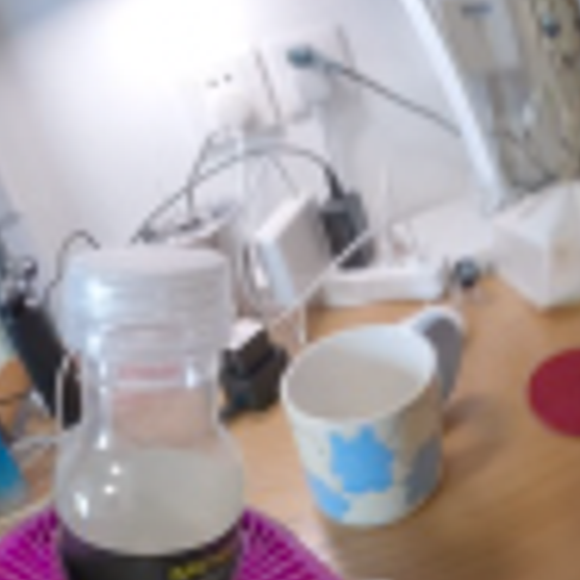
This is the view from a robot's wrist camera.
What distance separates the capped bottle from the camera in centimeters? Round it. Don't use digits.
Ten centimetres.

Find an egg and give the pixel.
Not in this picture.

